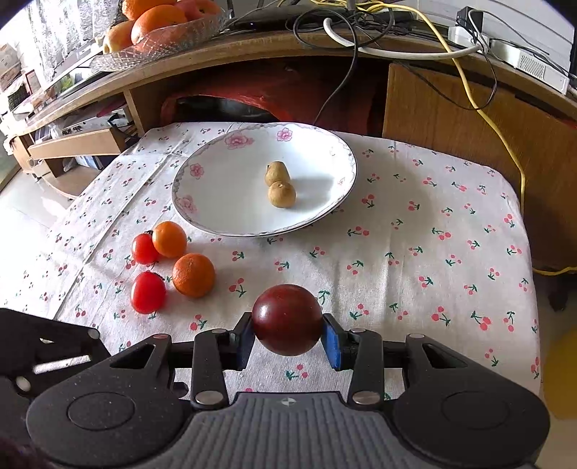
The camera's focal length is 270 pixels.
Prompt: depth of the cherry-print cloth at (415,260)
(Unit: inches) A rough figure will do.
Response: 8 in

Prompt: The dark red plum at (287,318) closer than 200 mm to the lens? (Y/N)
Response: Y

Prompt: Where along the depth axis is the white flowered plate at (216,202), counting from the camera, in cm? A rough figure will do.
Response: 26 cm

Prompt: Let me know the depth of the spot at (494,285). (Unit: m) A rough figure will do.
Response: 0.17 m

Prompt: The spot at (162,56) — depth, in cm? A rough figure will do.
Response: 28 cm

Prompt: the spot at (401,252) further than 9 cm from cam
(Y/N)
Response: Y

